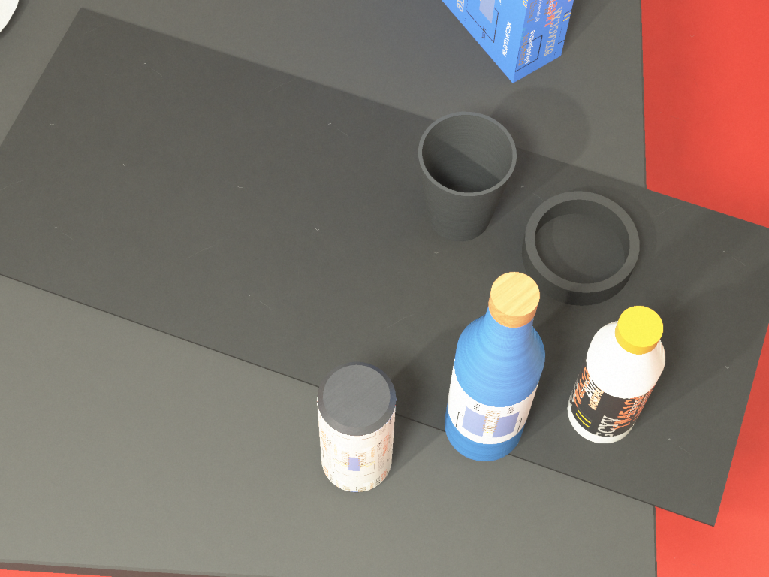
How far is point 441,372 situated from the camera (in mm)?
1053

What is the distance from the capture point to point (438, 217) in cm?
107.3

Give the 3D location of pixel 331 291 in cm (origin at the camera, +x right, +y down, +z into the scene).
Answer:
(-4.2, 0.3, 108.2)

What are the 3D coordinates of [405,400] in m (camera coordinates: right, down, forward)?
(0.016, 0.086, 1.043)

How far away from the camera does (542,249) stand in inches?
43.39

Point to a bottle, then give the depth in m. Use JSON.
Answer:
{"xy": [496, 372], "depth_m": 0.883}

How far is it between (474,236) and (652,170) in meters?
0.821

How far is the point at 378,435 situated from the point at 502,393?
88mm

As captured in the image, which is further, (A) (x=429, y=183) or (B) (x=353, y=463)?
(A) (x=429, y=183)

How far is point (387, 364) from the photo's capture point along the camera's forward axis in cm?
105.6

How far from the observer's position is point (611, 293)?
1.074m

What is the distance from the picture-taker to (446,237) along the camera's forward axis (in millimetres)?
1101

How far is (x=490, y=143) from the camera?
3.488 feet

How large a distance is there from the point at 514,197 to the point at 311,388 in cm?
23.7

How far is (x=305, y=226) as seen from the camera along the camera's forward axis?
1107 mm

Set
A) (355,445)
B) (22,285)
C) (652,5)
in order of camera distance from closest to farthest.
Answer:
(355,445) → (22,285) → (652,5)

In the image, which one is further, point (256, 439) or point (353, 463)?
point (256, 439)

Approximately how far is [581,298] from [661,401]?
0.102 m
